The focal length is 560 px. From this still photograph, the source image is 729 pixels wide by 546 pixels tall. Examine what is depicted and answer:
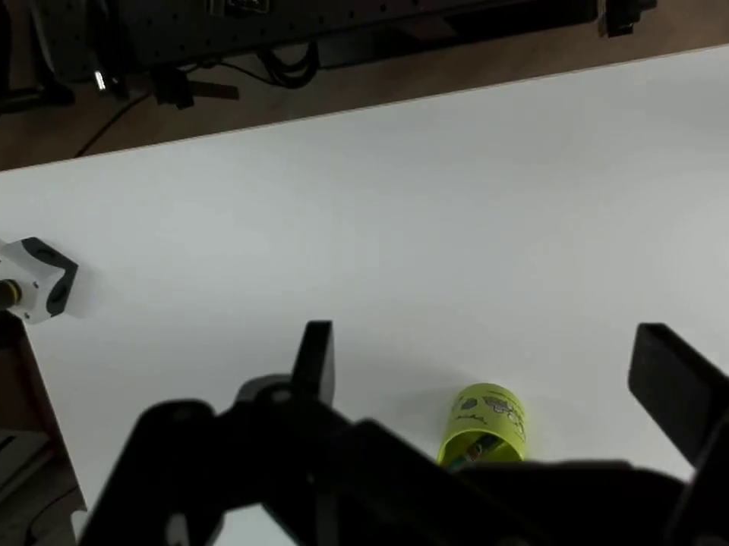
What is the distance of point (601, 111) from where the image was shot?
1.676 feet

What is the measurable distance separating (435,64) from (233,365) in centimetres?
92.8

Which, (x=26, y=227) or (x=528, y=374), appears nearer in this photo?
(x=528, y=374)

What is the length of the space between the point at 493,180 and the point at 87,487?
0.732m

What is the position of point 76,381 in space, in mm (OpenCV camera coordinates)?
(-398, 151, 783)

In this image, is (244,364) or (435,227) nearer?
(435,227)

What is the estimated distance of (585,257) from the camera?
1.806 feet

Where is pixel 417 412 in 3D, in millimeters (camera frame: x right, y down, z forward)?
(62, 164, 652)

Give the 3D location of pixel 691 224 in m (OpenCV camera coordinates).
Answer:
(0.308, -0.045, 0.516)

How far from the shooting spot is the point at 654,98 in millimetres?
496

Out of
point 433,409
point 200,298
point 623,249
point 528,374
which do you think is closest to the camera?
point 623,249

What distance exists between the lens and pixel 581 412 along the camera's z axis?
0.596 m

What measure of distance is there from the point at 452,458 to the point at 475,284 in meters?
0.180

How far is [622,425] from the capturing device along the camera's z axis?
587mm

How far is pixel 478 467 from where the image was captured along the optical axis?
100mm

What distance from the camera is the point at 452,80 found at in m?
1.317

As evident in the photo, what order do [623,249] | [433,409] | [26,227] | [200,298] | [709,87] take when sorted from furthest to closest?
[26,227] → [200,298] → [433,409] → [623,249] → [709,87]

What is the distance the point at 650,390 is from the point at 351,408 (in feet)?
1.809

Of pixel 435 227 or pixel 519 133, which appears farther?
pixel 435 227

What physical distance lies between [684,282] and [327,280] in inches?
14.46

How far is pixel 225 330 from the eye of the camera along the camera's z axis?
0.692 m

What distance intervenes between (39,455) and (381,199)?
1.849 m

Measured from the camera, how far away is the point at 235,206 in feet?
2.108
